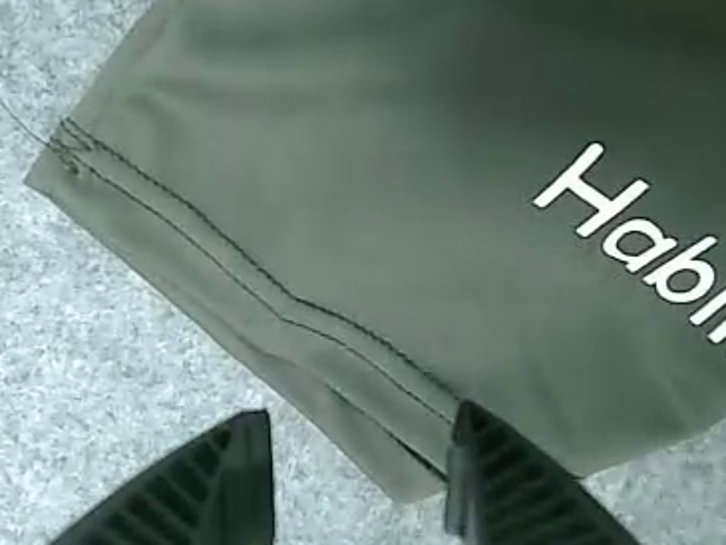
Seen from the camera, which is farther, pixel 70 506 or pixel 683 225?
pixel 70 506

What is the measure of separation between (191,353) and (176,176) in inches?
1.83

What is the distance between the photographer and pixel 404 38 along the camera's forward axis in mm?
210

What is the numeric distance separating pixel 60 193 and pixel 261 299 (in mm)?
56

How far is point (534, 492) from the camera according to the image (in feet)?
0.367

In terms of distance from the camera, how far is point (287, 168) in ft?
0.714

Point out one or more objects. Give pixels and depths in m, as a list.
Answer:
- stitched hem (249,301): 0.227 m

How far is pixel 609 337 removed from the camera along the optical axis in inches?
9.02

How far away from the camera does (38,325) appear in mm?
229

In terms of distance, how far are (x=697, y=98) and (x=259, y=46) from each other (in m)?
0.103

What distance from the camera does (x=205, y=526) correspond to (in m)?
0.107

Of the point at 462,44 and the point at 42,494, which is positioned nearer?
the point at 462,44

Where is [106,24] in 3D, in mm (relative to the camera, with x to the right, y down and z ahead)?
(-60, -58, 209)

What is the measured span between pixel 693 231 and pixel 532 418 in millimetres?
61

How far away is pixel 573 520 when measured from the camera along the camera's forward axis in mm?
106

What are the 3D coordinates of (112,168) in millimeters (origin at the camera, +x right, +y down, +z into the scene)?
(-61, -26, 218)

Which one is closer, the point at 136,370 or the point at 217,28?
the point at 217,28

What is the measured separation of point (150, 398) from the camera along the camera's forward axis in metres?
0.234
